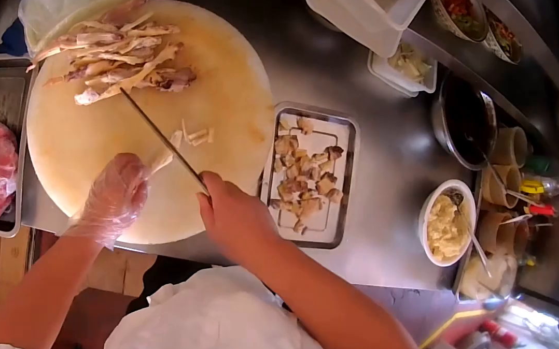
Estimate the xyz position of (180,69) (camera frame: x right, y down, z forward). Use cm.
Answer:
(-17.0, -19.3, 53.0)

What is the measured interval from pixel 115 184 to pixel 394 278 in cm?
72.7

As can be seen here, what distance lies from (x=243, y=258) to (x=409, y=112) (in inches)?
26.83

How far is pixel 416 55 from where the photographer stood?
751 mm

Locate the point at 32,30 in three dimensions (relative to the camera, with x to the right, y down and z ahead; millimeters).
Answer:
(-457, -302, 434)

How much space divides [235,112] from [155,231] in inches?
10.30

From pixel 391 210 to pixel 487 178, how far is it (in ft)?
1.210

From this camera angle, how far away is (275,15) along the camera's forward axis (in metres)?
0.712

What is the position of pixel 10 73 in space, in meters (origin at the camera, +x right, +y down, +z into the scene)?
(-0.553, -0.239, 0.473)

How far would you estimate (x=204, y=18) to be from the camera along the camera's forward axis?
0.543 meters

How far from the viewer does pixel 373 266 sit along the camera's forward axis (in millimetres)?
765

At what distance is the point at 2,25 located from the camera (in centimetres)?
47.1

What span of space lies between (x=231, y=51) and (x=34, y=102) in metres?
0.391

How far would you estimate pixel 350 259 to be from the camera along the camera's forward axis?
73.0cm

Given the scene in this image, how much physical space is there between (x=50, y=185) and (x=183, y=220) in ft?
0.875

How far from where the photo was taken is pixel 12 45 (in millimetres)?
455

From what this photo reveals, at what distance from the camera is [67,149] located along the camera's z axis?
1.586 feet

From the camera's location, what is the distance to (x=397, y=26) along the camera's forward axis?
1.360ft
